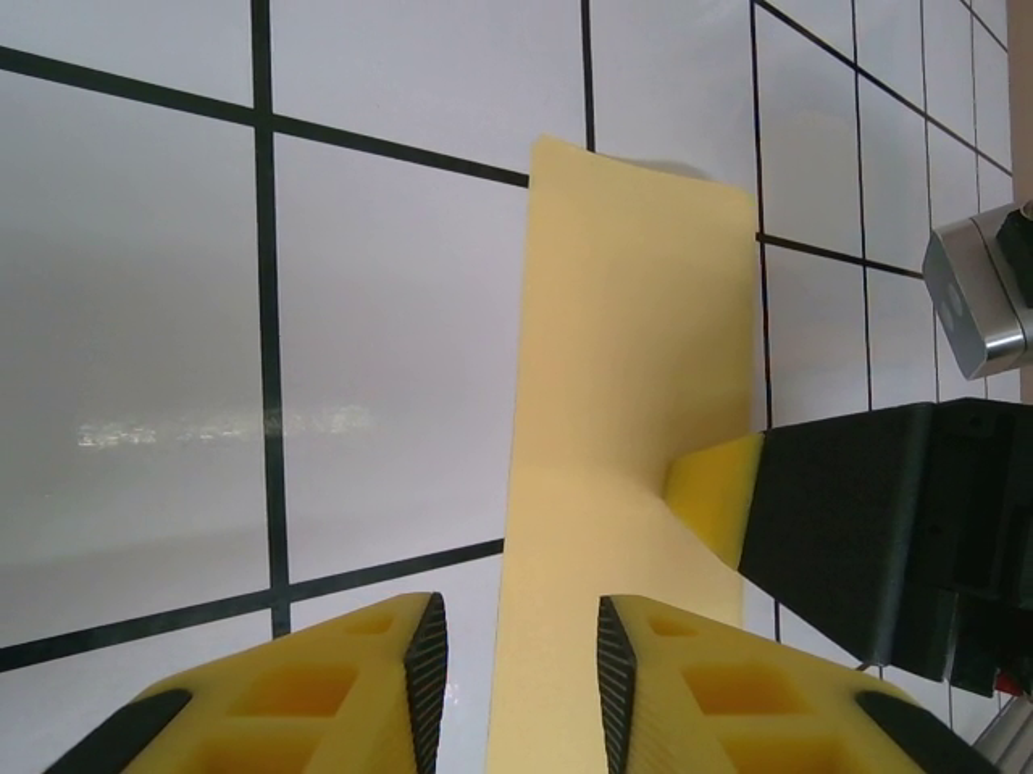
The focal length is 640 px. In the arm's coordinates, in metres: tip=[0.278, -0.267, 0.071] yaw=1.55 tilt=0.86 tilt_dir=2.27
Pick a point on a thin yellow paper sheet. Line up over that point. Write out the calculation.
Thin yellow paper sheet: pixel (639, 274)
Where the gripper would land: (335, 559)
Offset right in the image ≈ 0.102 m
Offset up in the image ≈ 0.079 m
Image right, in the arm's axes = (cos(yaw), sin(yaw)) = (cos(1.55), sin(1.55)) = (0.021, 1.000)
Image up, in the arm's axes = (-sin(yaw), cos(yaw)) = (-1.000, 0.021)
Move = offset right × image right + offset up × image up = 0.102 × (0.021, 1.000) + 0.079 × (-1.000, 0.021) = (-0.077, 0.104) m
Goal = tip + move = (0.278, -0.267) + (-0.077, 0.104) = (0.201, -0.163) m
Length of the move = √((-0.077)² + 0.104²) = 0.129 m
Lined up before the move (within 0.02 m)? 0.129 ≥ 0.02, so no
